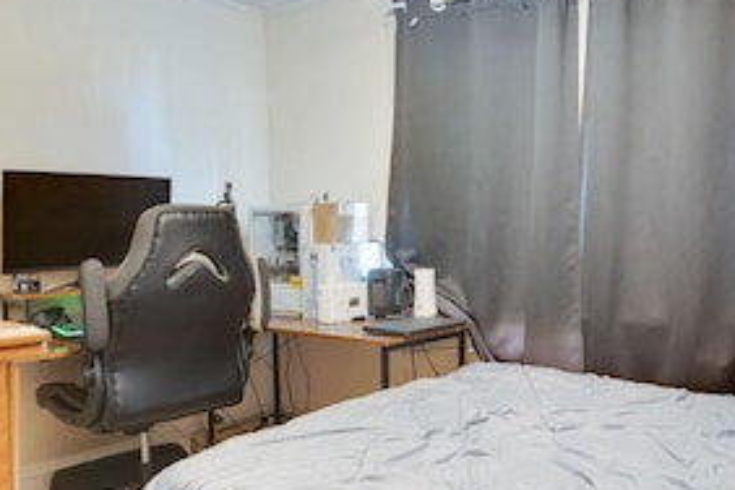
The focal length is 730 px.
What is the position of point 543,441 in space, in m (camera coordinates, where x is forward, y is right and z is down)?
(1.74, 0.44, 0.49)

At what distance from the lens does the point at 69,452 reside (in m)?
3.57

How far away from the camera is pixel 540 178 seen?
2971 mm

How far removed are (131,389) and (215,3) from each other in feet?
7.43

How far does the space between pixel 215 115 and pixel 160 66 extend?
1.23 feet

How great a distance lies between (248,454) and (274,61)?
3010 millimetres

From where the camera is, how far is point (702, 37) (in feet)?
8.35

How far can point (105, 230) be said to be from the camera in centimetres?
357

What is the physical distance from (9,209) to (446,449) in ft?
7.72

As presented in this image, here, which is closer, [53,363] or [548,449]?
[548,449]

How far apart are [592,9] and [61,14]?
2.34 m

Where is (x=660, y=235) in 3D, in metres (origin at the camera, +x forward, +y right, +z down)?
(2.65, 1.13, -0.04)

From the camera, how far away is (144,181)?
3.70m

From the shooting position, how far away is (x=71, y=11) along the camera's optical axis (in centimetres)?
359

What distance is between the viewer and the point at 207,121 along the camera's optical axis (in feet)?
13.5

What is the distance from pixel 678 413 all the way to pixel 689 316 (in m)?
0.74

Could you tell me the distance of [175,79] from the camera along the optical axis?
3.98 m

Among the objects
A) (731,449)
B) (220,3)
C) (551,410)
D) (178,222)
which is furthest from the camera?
(220,3)

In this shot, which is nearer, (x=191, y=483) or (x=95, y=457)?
(x=191, y=483)

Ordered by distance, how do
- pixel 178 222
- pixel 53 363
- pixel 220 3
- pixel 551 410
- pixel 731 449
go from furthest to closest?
pixel 220 3, pixel 53 363, pixel 178 222, pixel 551 410, pixel 731 449

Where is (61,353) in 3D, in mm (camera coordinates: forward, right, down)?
(2897, -1082, 400)

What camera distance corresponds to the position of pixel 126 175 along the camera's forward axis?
12.2ft

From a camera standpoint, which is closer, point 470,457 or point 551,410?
point 470,457
